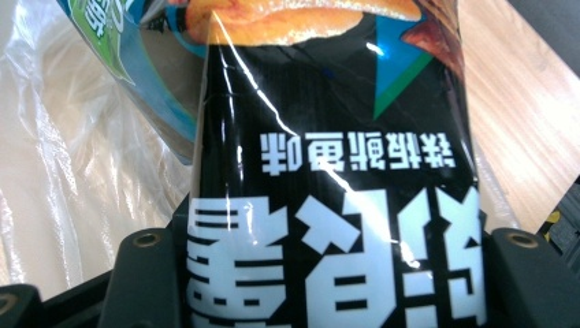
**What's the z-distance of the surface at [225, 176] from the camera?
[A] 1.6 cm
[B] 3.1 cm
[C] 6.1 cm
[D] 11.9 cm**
[C]

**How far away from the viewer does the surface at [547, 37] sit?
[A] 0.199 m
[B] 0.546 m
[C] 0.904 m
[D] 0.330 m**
[D]

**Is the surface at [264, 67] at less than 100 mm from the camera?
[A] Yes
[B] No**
[A]

